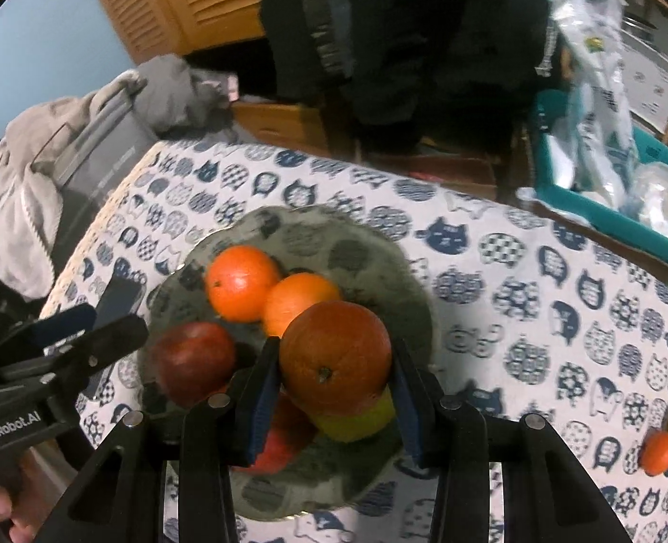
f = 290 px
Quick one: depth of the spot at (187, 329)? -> 212 millimeters
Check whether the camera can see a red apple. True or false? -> true
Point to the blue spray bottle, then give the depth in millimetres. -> not in the image
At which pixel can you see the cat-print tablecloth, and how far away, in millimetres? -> (514, 297), 195 millimeters
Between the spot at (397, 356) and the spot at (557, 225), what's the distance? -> 227 millimeters
